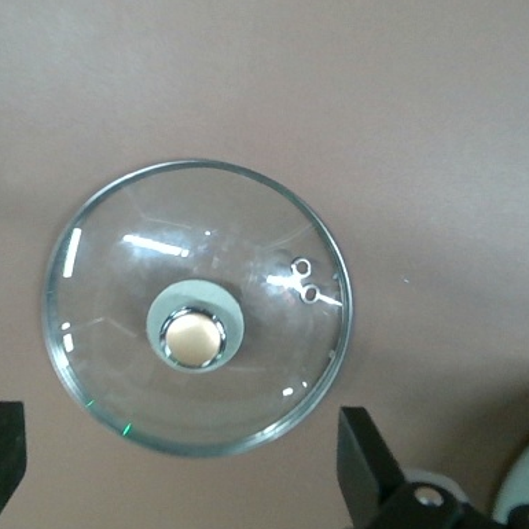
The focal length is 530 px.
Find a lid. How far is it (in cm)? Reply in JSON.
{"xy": [198, 300], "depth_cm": 37.3}
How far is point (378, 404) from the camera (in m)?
0.432
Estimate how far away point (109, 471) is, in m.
0.448
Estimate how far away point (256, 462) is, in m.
0.444
